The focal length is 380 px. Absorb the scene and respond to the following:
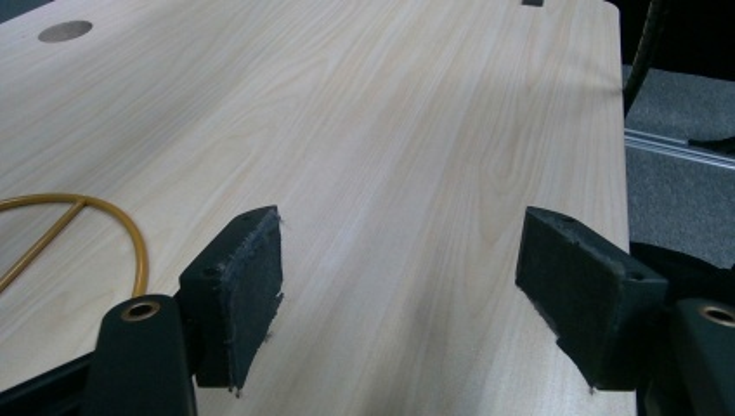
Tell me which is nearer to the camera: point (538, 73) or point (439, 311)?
point (439, 311)

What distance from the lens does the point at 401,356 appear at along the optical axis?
164mm

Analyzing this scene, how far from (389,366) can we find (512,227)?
10.2cm

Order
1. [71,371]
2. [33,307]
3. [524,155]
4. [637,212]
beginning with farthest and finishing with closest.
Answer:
1. [637,212]
2. [524,155]
3. [33,307]
4. [71,371]

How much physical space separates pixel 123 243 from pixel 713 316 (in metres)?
0.239

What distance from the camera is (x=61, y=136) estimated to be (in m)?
0.269

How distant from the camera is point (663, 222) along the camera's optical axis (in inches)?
40.51

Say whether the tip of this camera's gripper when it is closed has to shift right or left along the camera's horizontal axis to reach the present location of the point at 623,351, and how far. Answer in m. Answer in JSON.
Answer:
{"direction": "right", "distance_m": 0.039}

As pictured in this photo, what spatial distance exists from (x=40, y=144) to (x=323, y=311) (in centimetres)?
24.5

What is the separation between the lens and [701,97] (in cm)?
140.1

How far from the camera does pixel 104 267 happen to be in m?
0.195

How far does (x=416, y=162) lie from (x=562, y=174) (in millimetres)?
90

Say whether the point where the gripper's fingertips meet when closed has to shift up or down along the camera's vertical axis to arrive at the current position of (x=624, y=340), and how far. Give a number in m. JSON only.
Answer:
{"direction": "down", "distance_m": 0.018}

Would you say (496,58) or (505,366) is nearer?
(505,366)

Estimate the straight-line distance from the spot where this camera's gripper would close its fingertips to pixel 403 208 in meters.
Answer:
0.105

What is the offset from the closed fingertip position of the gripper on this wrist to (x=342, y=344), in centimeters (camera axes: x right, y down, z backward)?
(-2.1, 5.3, -5.4)

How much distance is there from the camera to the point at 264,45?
348mm

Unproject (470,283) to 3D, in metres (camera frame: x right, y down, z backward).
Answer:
(0.051, 0.037, -0.186)

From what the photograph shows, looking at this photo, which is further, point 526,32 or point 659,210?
point 659,210

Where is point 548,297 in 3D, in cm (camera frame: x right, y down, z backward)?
(4.4, 2.1, -9.0)

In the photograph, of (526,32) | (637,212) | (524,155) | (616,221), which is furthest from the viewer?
(637,212)

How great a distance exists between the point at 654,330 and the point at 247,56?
35.0 cm

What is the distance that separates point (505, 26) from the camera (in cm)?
36.2

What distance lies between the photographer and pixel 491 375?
0.157 metres

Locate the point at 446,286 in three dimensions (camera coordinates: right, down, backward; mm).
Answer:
(39, 39, -185)

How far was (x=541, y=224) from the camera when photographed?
3.63 inches

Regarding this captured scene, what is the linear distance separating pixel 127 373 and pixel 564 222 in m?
0.092
